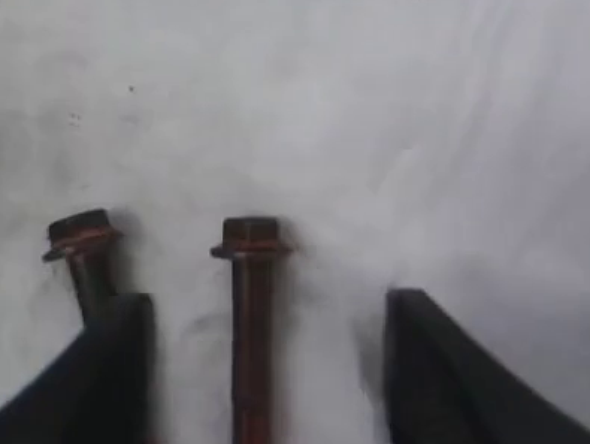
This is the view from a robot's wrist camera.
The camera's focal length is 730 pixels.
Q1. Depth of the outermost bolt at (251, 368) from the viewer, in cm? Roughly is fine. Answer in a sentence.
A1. I'd say 19 cm.

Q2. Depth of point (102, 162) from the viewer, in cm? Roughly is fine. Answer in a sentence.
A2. I'd say 21 cm.

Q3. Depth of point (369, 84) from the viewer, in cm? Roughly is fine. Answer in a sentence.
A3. I'd say 20 cm.

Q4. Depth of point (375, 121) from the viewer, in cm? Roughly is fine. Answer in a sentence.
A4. I'd say 20 cm.

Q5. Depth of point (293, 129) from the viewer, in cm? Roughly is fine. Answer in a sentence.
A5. I'd say 20 cm.

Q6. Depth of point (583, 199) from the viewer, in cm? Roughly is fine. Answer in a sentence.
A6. I'd say 20 cm.

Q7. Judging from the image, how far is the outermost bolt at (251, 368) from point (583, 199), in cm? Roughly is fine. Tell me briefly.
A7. Around 10 cm.

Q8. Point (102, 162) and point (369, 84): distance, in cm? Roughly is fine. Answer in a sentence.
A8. I get 8 cm.

